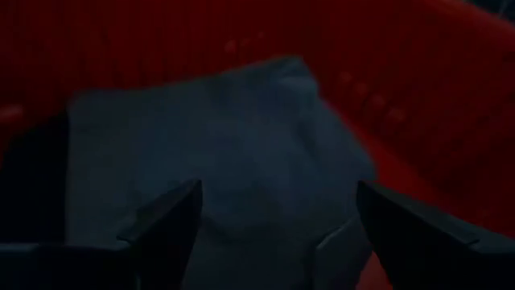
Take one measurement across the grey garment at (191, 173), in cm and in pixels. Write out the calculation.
True size: about 27.4 cm
Opposite edges: (69, 175), (374, 172)
Apparent size = sqrt((374 - 69)^2 + (175 - 172)^2) = 305 px
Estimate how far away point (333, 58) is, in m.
0.415
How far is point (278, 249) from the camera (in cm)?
21.8
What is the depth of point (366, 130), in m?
0.424
